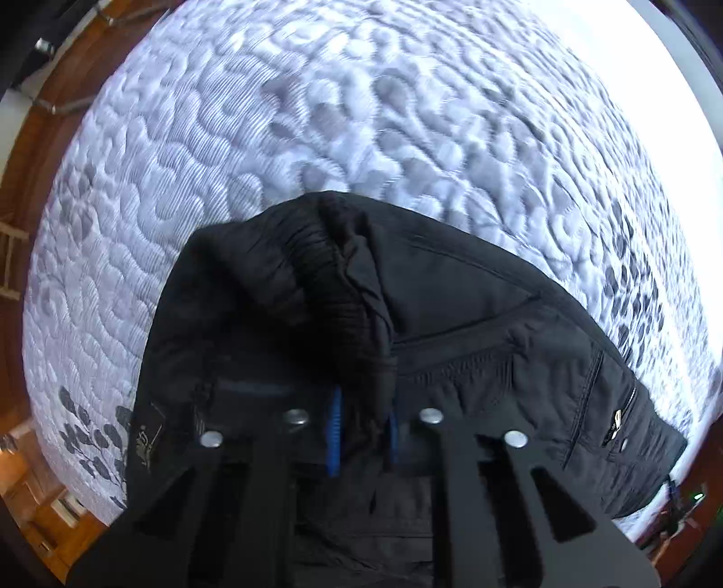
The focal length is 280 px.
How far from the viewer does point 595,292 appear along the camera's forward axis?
0.585ft

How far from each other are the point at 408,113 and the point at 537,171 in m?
0.103

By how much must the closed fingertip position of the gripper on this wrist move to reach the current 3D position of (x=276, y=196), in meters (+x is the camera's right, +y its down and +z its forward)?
(-0.048, -0.091, 0.012)

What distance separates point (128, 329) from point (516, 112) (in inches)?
12.64

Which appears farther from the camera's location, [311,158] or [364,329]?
[311,158]

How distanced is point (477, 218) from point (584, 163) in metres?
0.146

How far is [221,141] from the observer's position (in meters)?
0.135

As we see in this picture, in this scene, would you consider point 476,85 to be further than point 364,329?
Yes

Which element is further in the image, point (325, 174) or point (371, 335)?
point (325, 174)

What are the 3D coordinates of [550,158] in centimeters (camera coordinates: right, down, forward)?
(14.7, -10.8, 16.1)

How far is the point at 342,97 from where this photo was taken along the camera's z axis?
14.0 centimetres

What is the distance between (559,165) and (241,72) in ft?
0.812

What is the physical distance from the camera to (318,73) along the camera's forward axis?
0.447ft

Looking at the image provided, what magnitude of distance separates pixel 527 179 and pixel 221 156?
0.668 ft

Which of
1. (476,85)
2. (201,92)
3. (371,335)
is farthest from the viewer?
(476,85)

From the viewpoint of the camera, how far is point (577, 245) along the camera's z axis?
0.559 ft

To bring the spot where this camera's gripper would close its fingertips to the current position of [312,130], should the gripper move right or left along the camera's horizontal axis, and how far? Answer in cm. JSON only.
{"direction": "left", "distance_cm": 3.0}

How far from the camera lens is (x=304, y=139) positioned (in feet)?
0.462

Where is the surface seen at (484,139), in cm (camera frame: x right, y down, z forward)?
(8.2, -10.7, 15.3)

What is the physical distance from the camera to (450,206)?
0.155 metres

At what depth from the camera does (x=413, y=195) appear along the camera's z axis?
15.2cm

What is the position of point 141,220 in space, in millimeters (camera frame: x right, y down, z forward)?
(-144, -50, 133)

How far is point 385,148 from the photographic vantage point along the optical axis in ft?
0.482

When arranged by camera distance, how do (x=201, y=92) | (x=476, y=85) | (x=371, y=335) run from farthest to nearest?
(x=476, y=85) > (x=201, y=92) > (x=371, y=335)

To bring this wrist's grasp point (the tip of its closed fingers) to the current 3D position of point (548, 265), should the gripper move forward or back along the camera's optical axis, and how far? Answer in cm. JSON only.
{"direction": "forward", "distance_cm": 3.7}

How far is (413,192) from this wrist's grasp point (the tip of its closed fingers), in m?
0.102

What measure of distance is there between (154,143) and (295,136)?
0.346 ft
